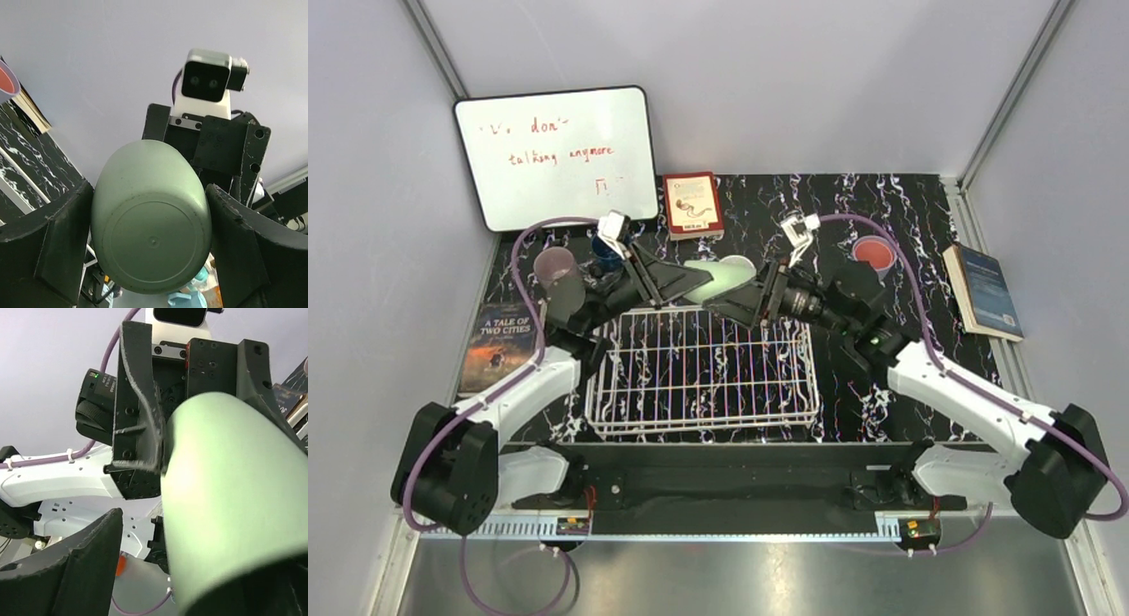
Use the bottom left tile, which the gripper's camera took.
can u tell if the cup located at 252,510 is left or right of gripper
right
